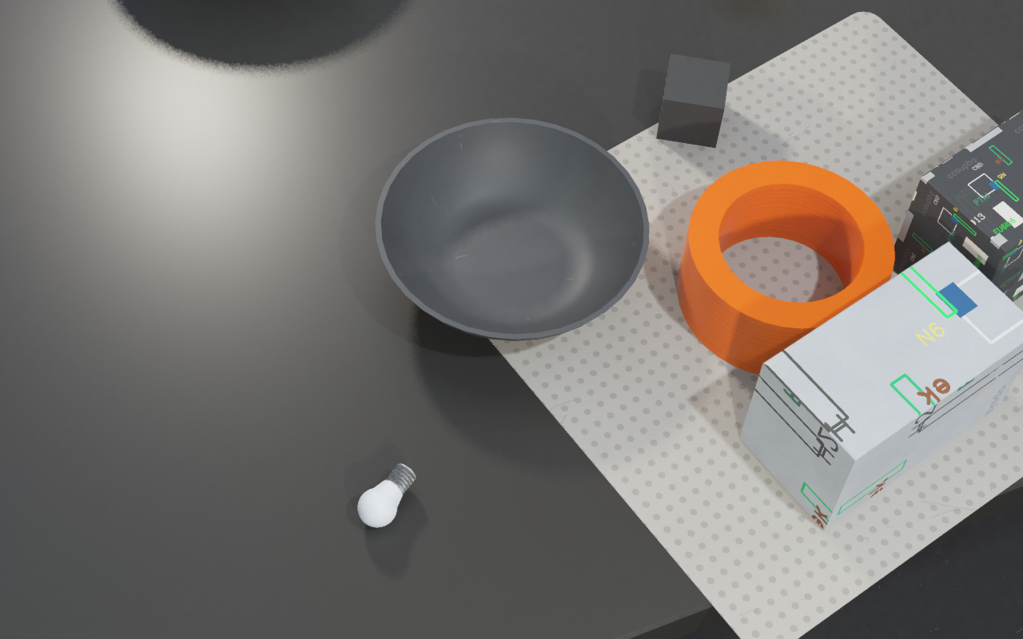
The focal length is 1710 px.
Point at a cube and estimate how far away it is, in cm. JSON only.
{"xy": [693, 101], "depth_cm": 95.4}
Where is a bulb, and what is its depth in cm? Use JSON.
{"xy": [385, 498], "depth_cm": 82.9}
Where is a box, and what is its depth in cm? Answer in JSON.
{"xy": [885, 384], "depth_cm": 81.0}
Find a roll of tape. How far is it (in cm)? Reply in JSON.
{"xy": [786, 214], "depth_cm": 93.0}
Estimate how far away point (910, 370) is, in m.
0.81
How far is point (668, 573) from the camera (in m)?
0.83
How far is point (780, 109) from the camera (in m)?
1.00
